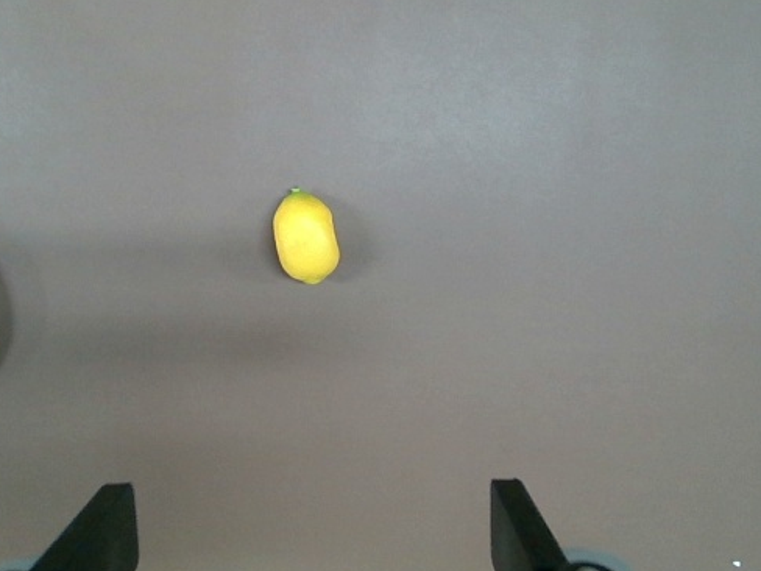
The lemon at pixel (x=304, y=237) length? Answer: 3.7 inches
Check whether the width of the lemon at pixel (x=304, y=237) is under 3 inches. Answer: yep
